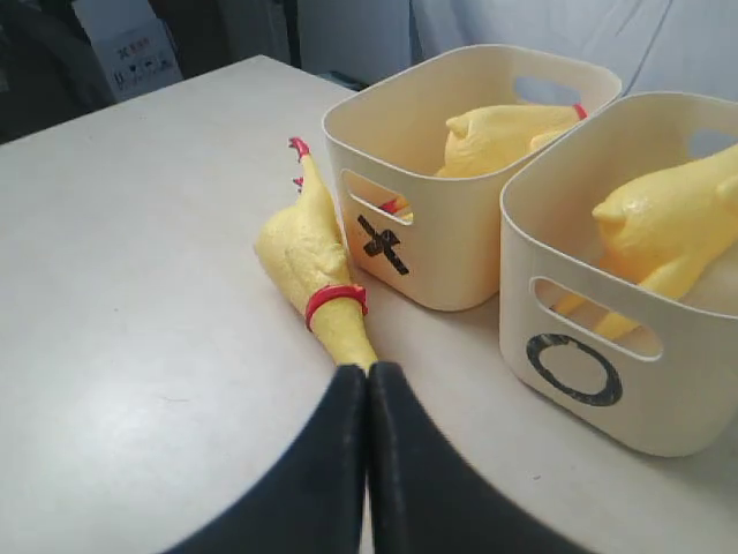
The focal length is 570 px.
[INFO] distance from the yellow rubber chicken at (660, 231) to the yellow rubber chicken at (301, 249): 260 millimeters.
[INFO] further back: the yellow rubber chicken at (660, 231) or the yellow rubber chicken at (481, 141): The yellow rubber chicken at (481, 141).
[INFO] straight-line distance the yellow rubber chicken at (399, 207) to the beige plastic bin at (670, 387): 229 millimeters.
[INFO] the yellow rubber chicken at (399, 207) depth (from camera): 462 millimeters.
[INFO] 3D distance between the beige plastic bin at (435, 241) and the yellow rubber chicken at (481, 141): 112 millimeters.
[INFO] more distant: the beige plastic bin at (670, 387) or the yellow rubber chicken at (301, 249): The yellow rubber chicken.
